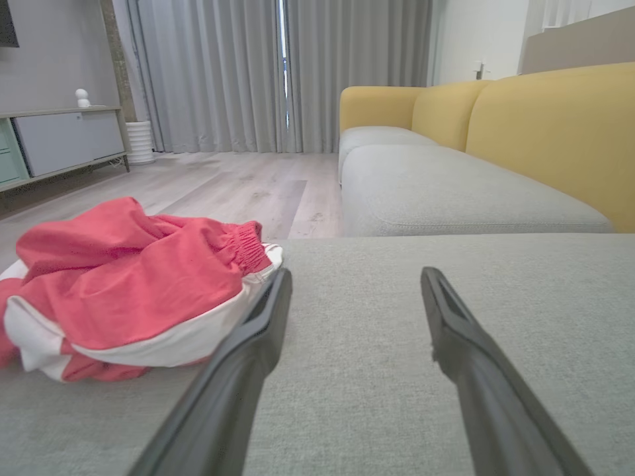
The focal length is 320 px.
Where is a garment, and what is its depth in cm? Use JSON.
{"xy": [124, 285], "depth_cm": 21.0}
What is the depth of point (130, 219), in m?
0.247
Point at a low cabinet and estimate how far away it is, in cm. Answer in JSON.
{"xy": [11, 149], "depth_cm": 157.5}
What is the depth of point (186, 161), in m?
3.000
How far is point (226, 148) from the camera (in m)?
3.580
